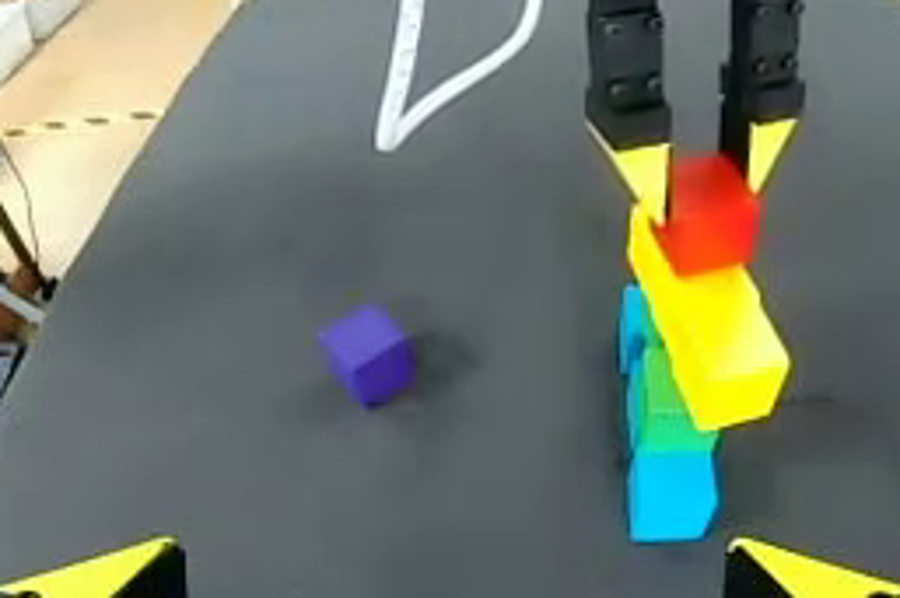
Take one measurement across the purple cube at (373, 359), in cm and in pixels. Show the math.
Real span ≈ 4.4 cm
Edges: (336, 322), (403, 389)
Apparent span = sqrt((403 - 336)^2 + (389 - 322)^2) = 95 px
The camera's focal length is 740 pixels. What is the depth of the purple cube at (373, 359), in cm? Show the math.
Depth = focal length * real span / apparent span = 740 * 4.4 / 95 = 34.3 cm
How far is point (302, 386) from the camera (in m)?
0.355
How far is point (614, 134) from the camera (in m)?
0.231
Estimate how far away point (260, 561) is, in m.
0.290
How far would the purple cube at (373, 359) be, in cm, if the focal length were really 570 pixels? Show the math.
Depth = focal length * real span / apparent span = 570 * 4.4 / 95 = 26.4 cm
